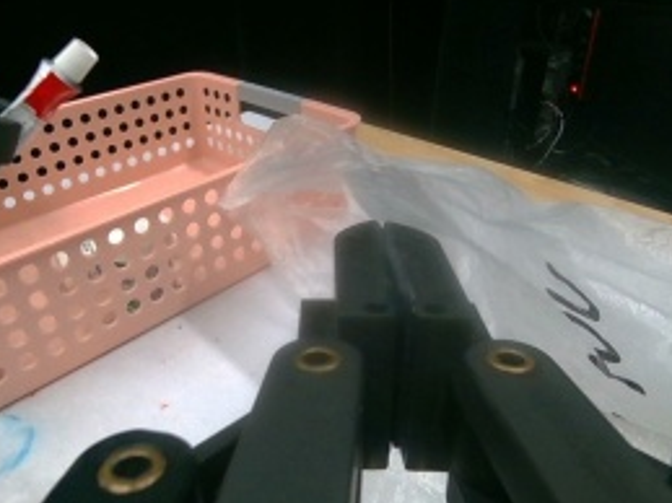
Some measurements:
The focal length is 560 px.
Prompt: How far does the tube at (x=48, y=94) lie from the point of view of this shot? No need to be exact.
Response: 28 cm

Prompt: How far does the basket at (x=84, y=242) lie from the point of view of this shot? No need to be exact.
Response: 28 cm

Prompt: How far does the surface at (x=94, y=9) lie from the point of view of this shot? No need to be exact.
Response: 119 cm

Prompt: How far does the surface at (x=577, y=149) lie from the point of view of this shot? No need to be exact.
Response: 185 cm

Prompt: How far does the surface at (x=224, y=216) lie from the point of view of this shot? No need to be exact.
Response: 33 cm

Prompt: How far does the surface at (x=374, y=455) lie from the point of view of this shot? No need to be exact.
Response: 8 cm

